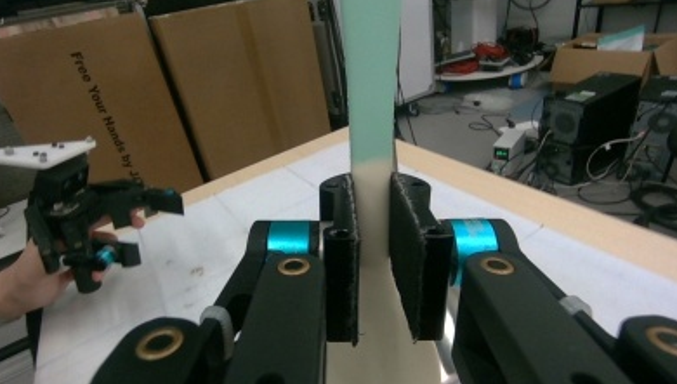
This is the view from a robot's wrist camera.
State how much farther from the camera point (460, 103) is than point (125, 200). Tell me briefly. My estimate is 2196 mm.
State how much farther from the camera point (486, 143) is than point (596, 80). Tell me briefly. My estimate is 458 mm.
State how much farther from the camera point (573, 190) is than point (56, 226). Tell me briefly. My estimate is 1174 mm.
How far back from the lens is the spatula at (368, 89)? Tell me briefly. Estimated at 90 mm.
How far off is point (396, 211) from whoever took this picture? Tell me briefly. 92 mm, roughly.
